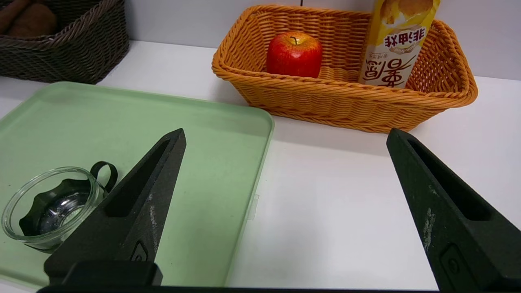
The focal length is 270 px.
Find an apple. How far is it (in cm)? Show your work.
Pixel: (294, 59)
Edges: (267, 50), (322, 56)
Size in pixels = sqrt((322 - 267)^2 + (56 - 50)^2) = 55 px
Physical size ≈ 7.5 cm
Depth = focal length * physical size / size in pixels = 270 * 7.5 / 55 = 36.8 cm
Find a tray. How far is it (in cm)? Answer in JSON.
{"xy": [82, 124], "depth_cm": 38.6}
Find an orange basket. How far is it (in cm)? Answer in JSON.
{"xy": [328, 100], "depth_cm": 32.1}
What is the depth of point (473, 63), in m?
0.436
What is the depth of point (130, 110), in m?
0.407
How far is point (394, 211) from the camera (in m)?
0.291
